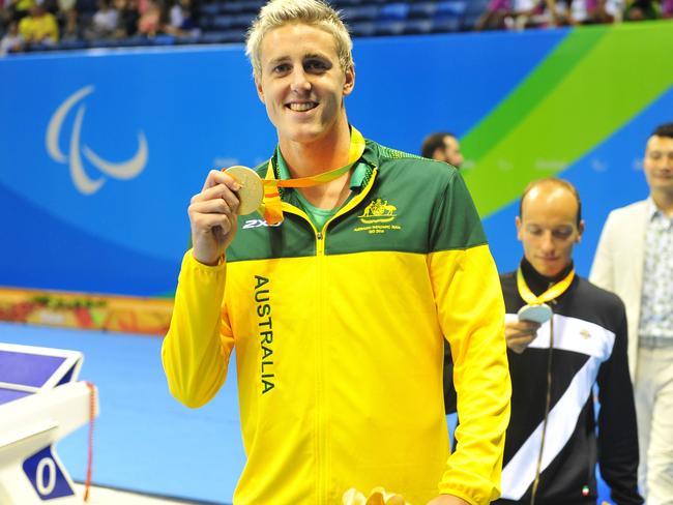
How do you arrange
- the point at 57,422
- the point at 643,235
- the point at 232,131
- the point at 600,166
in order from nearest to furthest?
1. the point at 57,422
2. the point at 643,235
3. the point at 600,166
4. the point at 232,131

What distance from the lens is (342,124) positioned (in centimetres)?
205

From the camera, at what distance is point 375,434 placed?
191 cm

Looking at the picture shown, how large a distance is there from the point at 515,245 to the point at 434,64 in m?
1.83

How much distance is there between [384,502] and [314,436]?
27cm

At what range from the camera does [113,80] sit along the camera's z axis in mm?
9969

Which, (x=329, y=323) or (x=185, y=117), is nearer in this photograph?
(x=329, y=323)

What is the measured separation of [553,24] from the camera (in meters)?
8.54

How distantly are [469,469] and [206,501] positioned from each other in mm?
3535

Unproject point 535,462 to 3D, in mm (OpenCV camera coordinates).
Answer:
(606, 637, 2723)

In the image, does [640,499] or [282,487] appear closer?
[282,487]

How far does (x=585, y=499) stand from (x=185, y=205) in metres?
7.42

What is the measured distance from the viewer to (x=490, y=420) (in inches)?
71.7

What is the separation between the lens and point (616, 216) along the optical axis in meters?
4.79

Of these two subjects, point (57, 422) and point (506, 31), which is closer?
point (57, 422)

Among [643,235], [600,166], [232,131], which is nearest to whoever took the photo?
[643,235]

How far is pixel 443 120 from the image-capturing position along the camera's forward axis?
8367 millimetres

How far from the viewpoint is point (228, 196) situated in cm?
185

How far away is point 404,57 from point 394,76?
198 millimetres

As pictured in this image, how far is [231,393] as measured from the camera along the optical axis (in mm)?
7625

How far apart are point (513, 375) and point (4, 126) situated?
9.39m

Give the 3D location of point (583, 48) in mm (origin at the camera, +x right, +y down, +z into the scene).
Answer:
(2092, -1733, 7594)

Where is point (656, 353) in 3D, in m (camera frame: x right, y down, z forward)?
(1.63, 0.51, 4.57)
